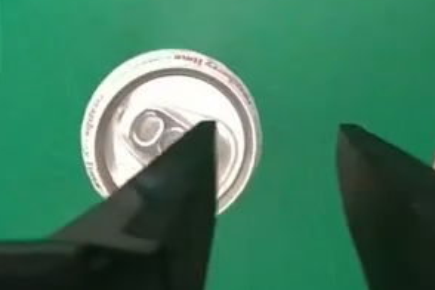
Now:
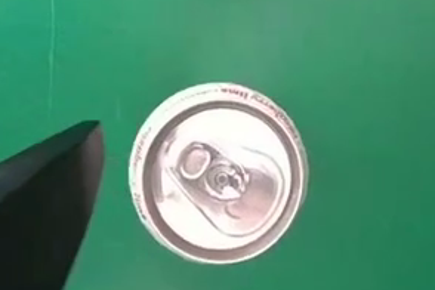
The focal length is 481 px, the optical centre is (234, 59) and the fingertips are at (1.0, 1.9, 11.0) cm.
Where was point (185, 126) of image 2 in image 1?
[139, 93]
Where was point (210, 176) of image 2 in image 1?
[164, 143]
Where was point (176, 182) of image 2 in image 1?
[129, 150]
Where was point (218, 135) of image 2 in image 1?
[171, 102]
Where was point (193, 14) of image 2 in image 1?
out of view
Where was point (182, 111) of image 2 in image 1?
[135, 79]
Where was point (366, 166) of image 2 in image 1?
[318, 131]
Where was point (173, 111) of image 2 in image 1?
[126, 79]
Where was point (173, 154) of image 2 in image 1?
[126, 121]
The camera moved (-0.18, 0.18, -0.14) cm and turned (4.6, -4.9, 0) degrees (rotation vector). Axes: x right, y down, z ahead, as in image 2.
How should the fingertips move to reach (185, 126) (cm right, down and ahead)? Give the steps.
Match in image 1: (139, 93)
Lens distortion: small
With the camera's turn undone = (139, 93) rotated by (-4.6, 4.9, 0) degrees = (181, 131)
Disparity in y = 131 - 126 = 5 px, too small to triangulate
Depth ≈ 15.6 cm
Right of the camera = (x - centre x) × depth / focal length = (185 - 234) × 15.6 / 481 = -1.6 cm
Down from the camera = (y - centre y) × depth / focal length = (126 - 59) × 15.6 / 481 = 2.2 cm
From the fingertips = (right, down, depth) - fingertips = (-1.6, 2.2, 15.6) - (1.0, 1.9, 11.0) = (-2.6, 0.3, 4.6) cm
Between the fingers? no
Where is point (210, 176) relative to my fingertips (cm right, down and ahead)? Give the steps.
Match in image 1: (164, 143)
Lens distortion: small
With the camera's turn undone = (164, 143) rotated by (-4.6, 4.9, 0) degrees = (205, 183)
Disparity in y = 183 - 176 = 7 px, too small to triangulate
Depth ≈ 15.4 cm
Right of the camera = (x - centre x) × depth / focal length = (210 - 234) × 15.4 / 481 = -0.8 cm
Down from the camera = (y - centre y) × depth / focal length = (176 - 59) × 15.4 / 481 = 3.7 cm
From the fingertips = (right, down, depth) - fingertips = (-0.8, 3.7, 15.4) - (1.0, 1.9, 11.0) = (-1.8, 1.8, 4.4) cm
Between the fingers? no
